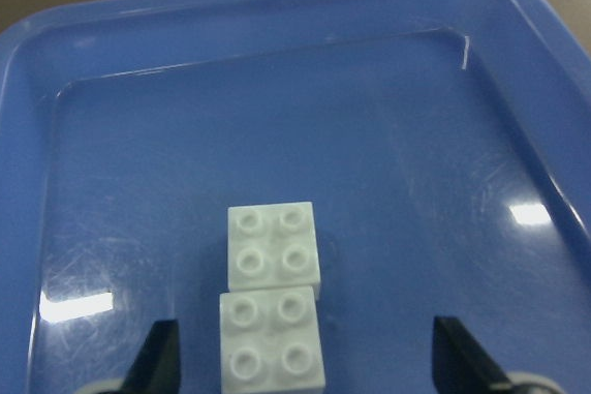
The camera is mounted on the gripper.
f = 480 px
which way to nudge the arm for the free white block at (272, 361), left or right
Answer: left
